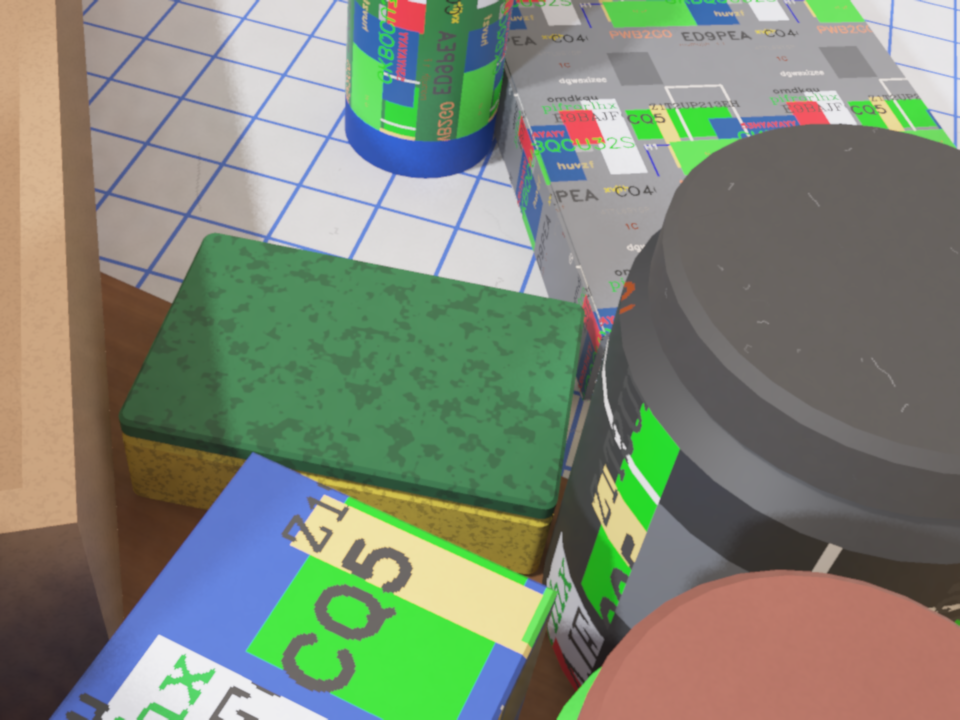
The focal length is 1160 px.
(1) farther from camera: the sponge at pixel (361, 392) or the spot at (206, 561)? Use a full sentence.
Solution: Of the sponge at pixel (361, 392) and the spot at (206, 561), the camera is farther from the sponge at pixel (361, 392).
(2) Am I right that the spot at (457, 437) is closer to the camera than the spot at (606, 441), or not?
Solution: No
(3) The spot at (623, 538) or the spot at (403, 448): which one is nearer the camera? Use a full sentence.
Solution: From the camera's viewpoint, the closer of the spot at (623, 538) and the spot at (403, 448) is the spot at (623, 538).
